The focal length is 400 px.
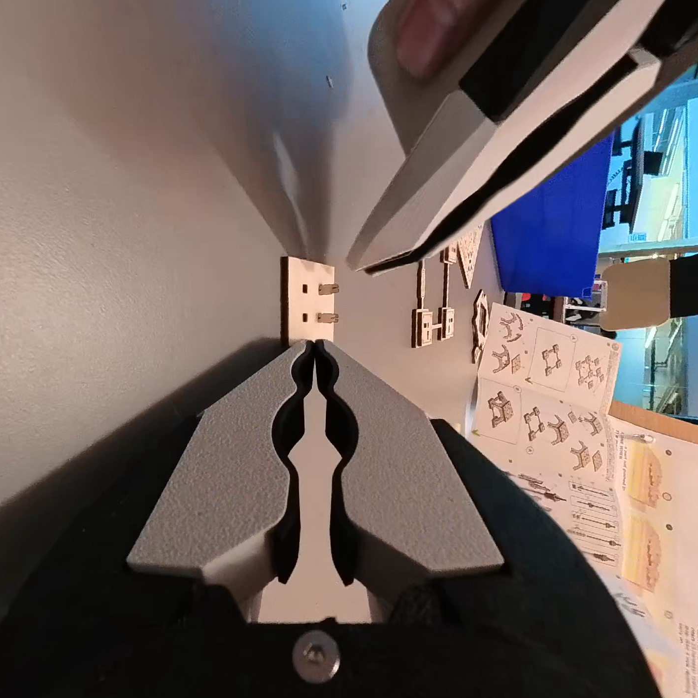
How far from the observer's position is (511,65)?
0.318ft

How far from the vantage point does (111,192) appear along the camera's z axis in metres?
0.088

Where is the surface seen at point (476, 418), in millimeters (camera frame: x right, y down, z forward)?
(135, 79, 440)

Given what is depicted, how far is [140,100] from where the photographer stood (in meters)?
0.094

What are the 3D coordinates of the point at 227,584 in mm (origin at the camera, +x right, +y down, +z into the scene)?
(-20, 40, 62)

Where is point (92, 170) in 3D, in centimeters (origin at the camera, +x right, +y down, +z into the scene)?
(-5.5, -3.8, 8.4)

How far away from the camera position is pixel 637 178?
15.755 feet

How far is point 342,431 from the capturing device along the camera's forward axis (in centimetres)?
9.9

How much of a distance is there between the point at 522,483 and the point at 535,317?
7.66 inches

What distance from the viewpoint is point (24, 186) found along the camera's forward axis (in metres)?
0.073

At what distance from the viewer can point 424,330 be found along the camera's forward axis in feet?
0.887

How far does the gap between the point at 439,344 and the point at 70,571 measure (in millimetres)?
294

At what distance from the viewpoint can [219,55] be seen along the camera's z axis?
0.116 meters

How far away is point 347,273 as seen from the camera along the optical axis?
0.187 meters

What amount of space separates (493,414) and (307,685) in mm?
432
